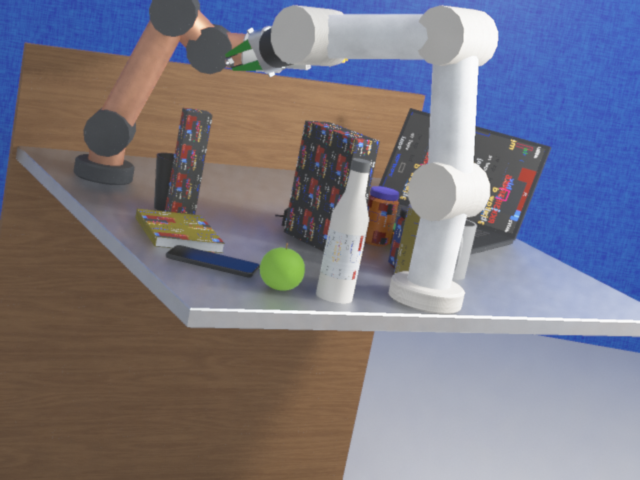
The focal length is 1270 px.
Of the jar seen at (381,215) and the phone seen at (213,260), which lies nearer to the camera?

the phone

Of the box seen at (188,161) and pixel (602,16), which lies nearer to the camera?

the box seen at (188,161)

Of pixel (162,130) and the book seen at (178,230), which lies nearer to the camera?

the book seen at (178,230)

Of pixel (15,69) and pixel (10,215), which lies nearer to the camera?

pixel (10,215)

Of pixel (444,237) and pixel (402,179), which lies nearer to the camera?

pixel (444,237)

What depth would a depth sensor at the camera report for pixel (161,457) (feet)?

10.3 ft

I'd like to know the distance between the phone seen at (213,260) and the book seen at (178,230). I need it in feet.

0.5 ft

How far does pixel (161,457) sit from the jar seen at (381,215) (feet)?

3.4 ft

